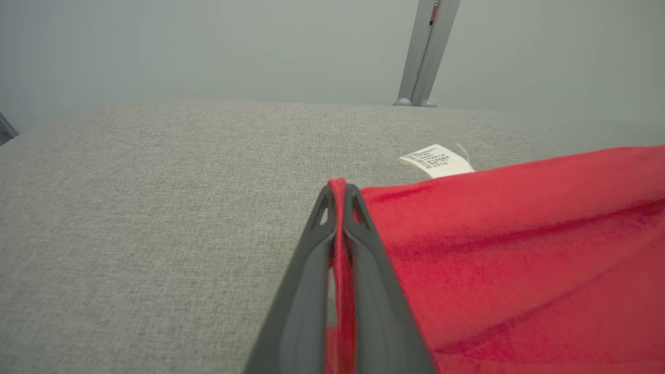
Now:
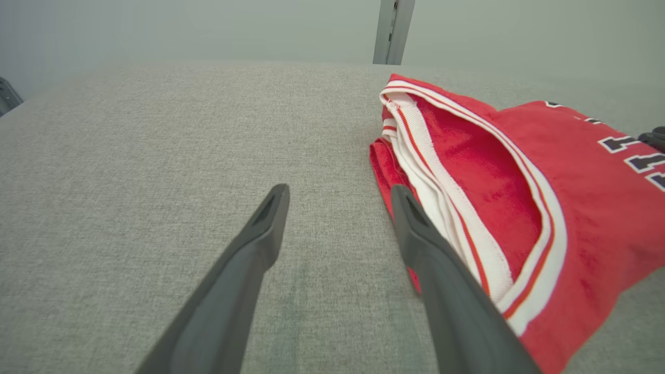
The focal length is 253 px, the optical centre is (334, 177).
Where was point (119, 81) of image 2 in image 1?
[96, 141]
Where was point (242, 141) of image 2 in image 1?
[265, 281]
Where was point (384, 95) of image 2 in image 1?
moved
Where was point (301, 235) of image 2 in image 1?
out of view
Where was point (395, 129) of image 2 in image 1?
moved
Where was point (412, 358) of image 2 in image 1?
out of view
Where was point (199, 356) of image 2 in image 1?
on the gripper
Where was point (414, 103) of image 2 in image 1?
moved
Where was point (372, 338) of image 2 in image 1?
out of view
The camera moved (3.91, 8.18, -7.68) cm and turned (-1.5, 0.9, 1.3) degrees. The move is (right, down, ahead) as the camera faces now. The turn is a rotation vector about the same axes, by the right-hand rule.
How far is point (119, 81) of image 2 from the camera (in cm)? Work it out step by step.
Same point in image 1: (96, 141)
Lens distortion: too large to triangulate
Estimated depth ~ 28.9 cm
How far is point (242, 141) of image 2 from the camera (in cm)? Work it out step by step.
Same point in image 1: (265, 281)
Lens distortion: small
Without the rotation = (265, 281) rotated by (1.5, -0.9, -1.3) degrees = (264, 275)
Disparity in y = 275 - 141 = 134 px
Pixels from centre = 275 - 177 = 98 px
Depth = (focal length * move down - pixels from centre * move ahead) / disparity = (253 * 8.18 - 98 * (-7.68)) / 134 = (2069.54 - (-752.64)) / 134 = 2822.18 / 134 = 21.1 cm
